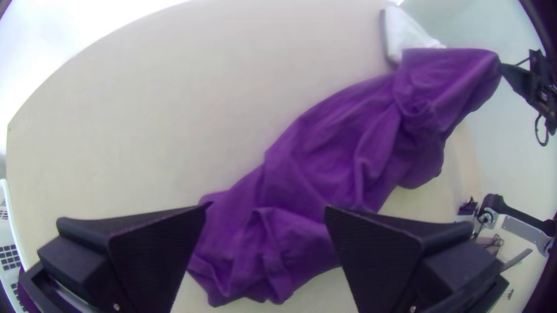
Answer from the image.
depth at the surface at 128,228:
0.05 metres
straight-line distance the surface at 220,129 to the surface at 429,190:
0.40 metres
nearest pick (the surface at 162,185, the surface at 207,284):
the surface at 207,284
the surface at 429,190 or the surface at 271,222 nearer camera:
the surface at 271,222
